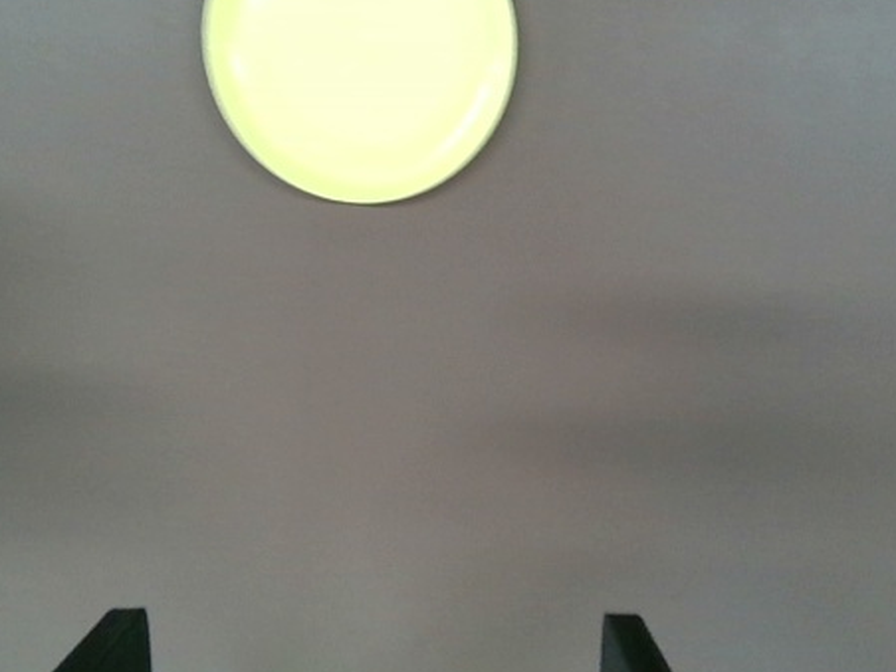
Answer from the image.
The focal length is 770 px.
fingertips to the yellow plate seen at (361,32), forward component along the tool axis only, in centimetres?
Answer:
About 33.4 cm.
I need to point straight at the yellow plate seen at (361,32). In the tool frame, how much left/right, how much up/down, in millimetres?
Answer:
Left by 31 mm, then up by 220 mm.
